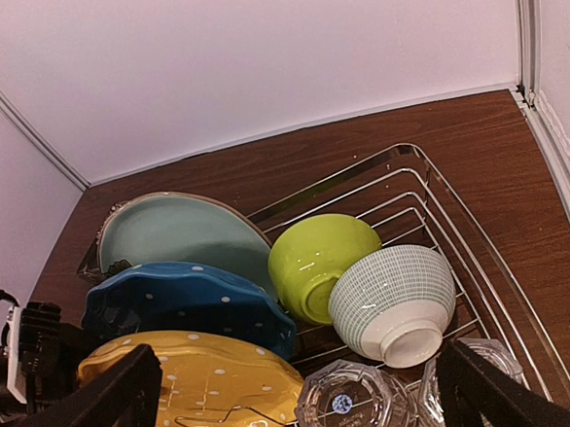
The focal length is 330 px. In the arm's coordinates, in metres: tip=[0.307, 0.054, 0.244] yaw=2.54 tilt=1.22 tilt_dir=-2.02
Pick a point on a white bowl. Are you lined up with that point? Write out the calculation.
White bowl: at (392, 302)
Going straight down, the gripper lands at: (376, 405)
Offset right in the picture ≈ 0.019 m
Offset up in the picture ≈ 0.071 m
Picture right, in the arm's axes = (cos(yaw), sin(yaw)) = (cos(2.54), sin(2.54)) = (-0.824, 0.566)
Picture up, in the arm's axes = (-sin(yaw), cos(yaw)) = (-0.566, -0.824)
Move = offset right * picture right + offset up * picture up = 0.019 * (-0.824, 0.566) + 0.071 * (-0.566, -0.824) = (-0.056, -0.048) m
Goal = tip + move = (0.307, 0.054) + (-0.056, -0.048) = (0.251, 0.006) m
Length of the move = sqrt((-0.056)^2 + (-0.048)^2) = 0.074 m
Lined up (within 0.02 m)? 0.074 >= 0.02, so no
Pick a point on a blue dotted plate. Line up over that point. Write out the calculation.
Blue dotted plate: at (160, 295)
Going straight down, the gripper lands at: (376, 405)
Offset right in the picture ≈ -0.151 m
Offset up in the picture ≈ 0.086 m
Picture right, in the arm's axes = (cos(yaw), sin(yaw)) = (cos(2.54), sin(2.54)) = (-0.824, 0.566)
Picture up, in the arm's axes = (-sin(yaw), cos(yaw)) = (-0.566, -0.824)
Move = offset right * picture right + offset up * picture up = -0.151 * (-0.824, 0.566) + 0.086 * (-0.566, -0.824) = (0.076, -0.156) m
Goal = tip + move = (0.307, 0.054) + (0.076, -0.156) = (0.383, -0.102) m
Length of the move = sqrt(0.076^2 + (-0.156)^2) = 0.174 m
Lined up before moving (within 0.02 m)? 0.174 >= 0.02, so no
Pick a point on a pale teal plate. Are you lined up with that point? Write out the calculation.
Pale teal plate: at (160, 227)
Going straight down, the gripper lands at: (376, 405)
Offset right in the picture ≈ -0.169 m
Offset up in the picture ≈ 0.157 m
Picture right, in the arm's axes = (cos(yaw), sin(yaw)) = (cos(2.54), sin(2.54)) = (-0.824, 0.566)
Picture up, in the arm's axes = (-sin(yaw), cos(yaw)) = (-0.566, -0.824)
Move = offset right * picture right + offset up * picture up = -0.169 * (-0.824, 0.566) + 0.157 * (-0.566, -0.824) = (0.050, -0.225) m
Goal = tip + move = (0.307, 0.054) + (0.050, -0.225) = (0.357, -0.171) m
Length of the move = sqrt(0.050^2 + (-0.225)^2) = 0.230 m
Lined up (within 0.02 m)? 0.230 >= 0.02, so no
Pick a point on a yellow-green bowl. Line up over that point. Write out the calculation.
Yellow-green bowl: at (310, 256)
Going straight down, the gripper lands at: (376, 405)
Offset right in the picture ≈ -0.039 m
Offset up in the picture ≈ 0.124 m
Picture right, in the arm's axes = (cos(yaw), sin(yaw)) = (cos(2.54), sin(2.54)) = (-0.824, 0.566)
Picture up, in the arm's axes = (-sin(yaw), cos(yaw)) = (-0.566, -0.824)
Move = offset right * picture right + offset up * picture up = -0.039 * (-0.824, 0.566) + 0.124 * (-0.566, -0.824) = (-0.038, -0.124) m
Goal = tip + move = (0.307, 0.054) + (-0.038, -0.124) = (0.269, -0.070) m
Length of the move = sqrt((-0.038)^2 + (-0.124)^2) = 0.130 m
Lined up before moving (within 0.02 m)? 0.130 >= 0.02, so no
